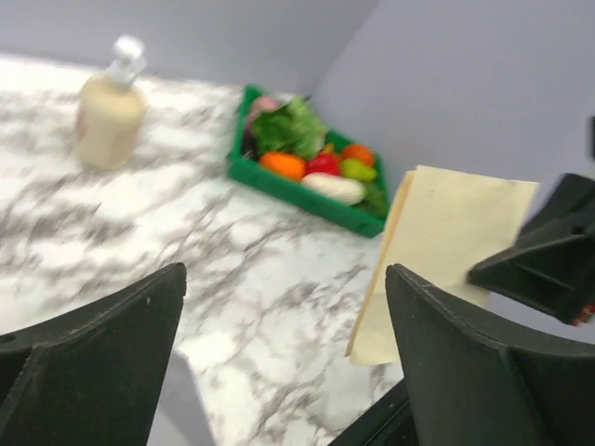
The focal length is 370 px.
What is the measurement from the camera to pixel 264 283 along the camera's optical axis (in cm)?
57.3

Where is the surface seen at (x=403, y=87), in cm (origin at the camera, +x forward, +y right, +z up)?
(84.4, 24.0, 32.6)

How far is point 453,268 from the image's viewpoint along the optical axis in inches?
9.37

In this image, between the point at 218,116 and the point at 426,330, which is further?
the point at 218,116

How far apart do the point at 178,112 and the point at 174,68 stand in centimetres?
11.6

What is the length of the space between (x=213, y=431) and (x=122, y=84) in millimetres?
431

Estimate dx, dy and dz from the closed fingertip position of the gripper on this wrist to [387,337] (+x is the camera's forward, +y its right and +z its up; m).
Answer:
(0.094, 0.065, -0.055)

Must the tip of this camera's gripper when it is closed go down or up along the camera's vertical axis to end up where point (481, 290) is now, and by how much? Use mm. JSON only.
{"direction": "down", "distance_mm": 25}

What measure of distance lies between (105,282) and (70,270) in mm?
40

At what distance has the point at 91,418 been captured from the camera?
0.273ft

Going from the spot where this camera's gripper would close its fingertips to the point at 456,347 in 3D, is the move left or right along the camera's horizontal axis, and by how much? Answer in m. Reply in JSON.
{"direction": "right", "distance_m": 0.042}

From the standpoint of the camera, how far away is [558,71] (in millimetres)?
636

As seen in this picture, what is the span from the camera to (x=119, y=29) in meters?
0.60

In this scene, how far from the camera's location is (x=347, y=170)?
792mm

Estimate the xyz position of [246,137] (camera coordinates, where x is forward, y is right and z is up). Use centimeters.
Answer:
(68.5, -10.0, 16.9)

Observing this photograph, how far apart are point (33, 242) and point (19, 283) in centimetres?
5.3

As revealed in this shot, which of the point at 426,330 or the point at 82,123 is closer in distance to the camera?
the point at 426,330

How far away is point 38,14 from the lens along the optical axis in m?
0.53

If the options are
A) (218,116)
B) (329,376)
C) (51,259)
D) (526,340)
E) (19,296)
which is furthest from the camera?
(218,116)

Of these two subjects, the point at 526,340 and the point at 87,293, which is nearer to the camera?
the point at 526,340

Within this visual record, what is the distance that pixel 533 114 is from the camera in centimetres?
67.2

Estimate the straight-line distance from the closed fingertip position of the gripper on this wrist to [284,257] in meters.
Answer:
0.48

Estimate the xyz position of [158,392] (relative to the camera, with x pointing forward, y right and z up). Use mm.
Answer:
(123, -48, -56)

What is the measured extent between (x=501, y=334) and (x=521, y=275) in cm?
20.8

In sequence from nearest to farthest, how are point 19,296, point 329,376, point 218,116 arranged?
point 19,296 < point 329,376 < point 218,116

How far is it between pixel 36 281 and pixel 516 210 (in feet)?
1.55

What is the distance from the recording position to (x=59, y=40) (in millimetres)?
575
